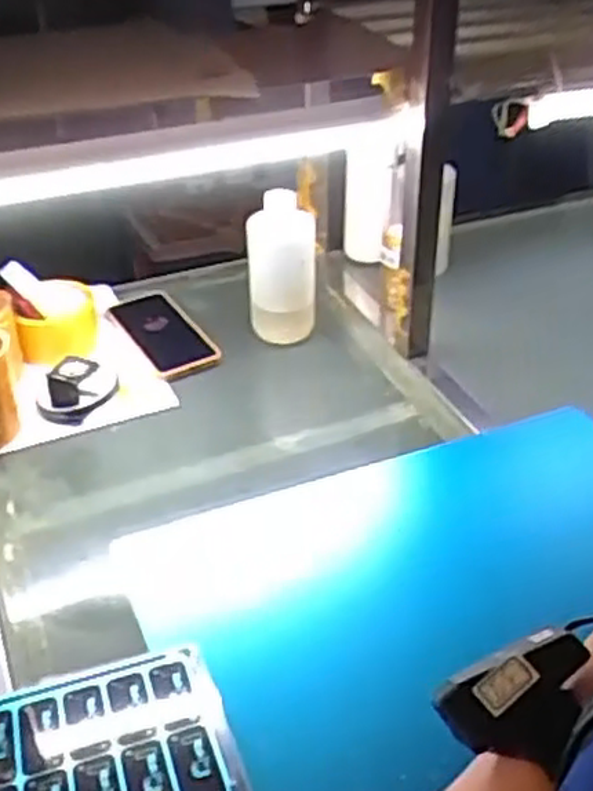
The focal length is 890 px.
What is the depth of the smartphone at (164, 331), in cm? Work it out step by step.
Edges: (135, 298), (198, 370)
Physical size across the line of sight ≈ 11.0 cm
Size in pixels = √((198 - 135)² + (370 - 298)²) = 96 px
Depth = focal length · physical size / size in pixels = 890 · 11.0 / 96 = 102.0 cm
